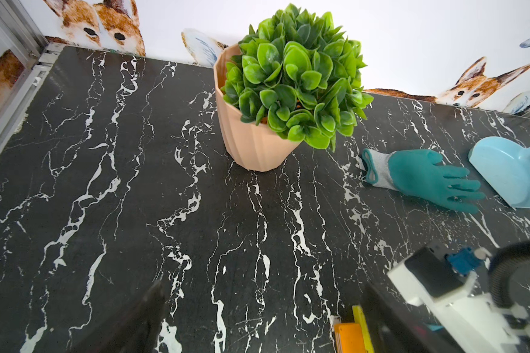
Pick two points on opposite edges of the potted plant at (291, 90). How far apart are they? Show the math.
Physical span ~ 12.2 cm
Edge pixels: (270, 18), (307, 143)
Apparent span = sqrt((307 - 270)**2 + (143 - 18)**2) = 130 px
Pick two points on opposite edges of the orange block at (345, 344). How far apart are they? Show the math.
Physical span ~ 3.0 cm
Edge pixels: (336, 346), (363, 342)
Apparent span = sqrt((363 - 336)**2 + (346 - 342)**2) = 27 px
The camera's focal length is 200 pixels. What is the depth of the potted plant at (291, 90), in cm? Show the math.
Distance from the camera = focal length * physical span / apparent span = 200 * 12.2 / 130 = 18.8 cm
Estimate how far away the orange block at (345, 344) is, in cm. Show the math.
Distance from the camera = focal length * physical span / apparent span = 200 * 3.0 / 27 = 22.2 cm
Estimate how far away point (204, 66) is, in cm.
42.0
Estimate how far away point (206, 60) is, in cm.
41.0
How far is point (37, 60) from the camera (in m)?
0.350
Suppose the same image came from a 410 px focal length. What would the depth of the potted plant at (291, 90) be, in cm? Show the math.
Distance from the camera = focal length * physical span / apparent span = 410 * 12.2 / 130 = 38.5 cm
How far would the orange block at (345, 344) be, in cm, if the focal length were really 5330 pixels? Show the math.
Distance from the camera = focal length * physical span / apparent span = 5330 * 3.0 / 27 = 592.2 cm
